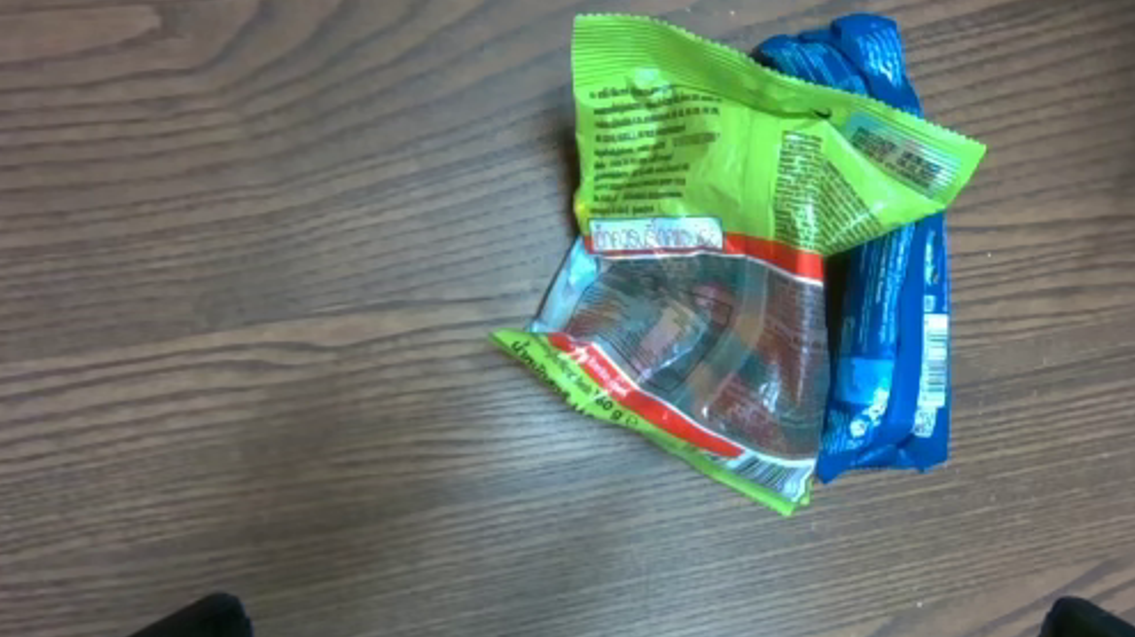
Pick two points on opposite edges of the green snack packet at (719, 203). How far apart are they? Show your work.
True size ≈ 12.8 cm
Endpoints: (610, 420), (784, 77)
Size in pixels = √((784 − 610)² + (420 − 77)²) = 385 px
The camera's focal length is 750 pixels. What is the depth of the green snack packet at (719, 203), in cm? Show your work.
Depth = focal length × true size ÷ size in pixels = 750 × 12.8 ÷ 385 = 24.9 cm
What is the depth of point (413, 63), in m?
0.286
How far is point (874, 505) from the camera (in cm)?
31.4
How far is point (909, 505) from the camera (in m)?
0.317
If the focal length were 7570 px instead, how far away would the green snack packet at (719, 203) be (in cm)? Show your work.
Depth = focal length × true size ÷ size in pixels = 7570 × 12.8 ÷ 385 = 251.7 cm
